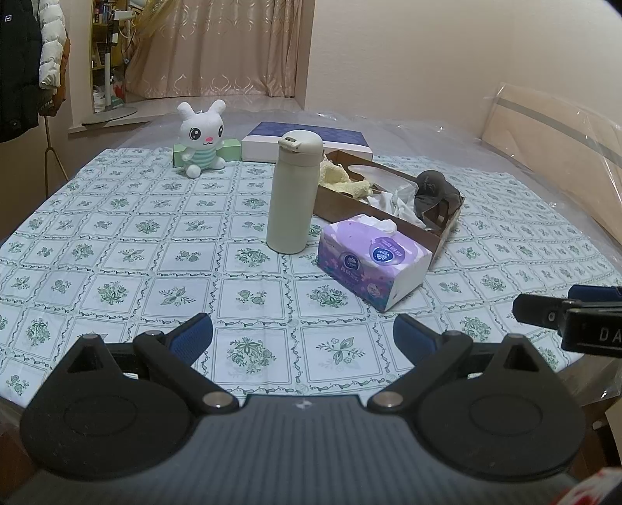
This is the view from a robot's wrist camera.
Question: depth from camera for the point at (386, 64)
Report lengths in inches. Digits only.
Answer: 51.8

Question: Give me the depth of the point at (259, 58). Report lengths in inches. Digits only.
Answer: 72.3

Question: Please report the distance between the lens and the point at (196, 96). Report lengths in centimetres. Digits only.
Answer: 188.8

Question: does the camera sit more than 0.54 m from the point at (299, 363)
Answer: Nope

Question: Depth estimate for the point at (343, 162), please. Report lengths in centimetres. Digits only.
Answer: 69.4

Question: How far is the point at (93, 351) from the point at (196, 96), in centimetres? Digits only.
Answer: 227.6

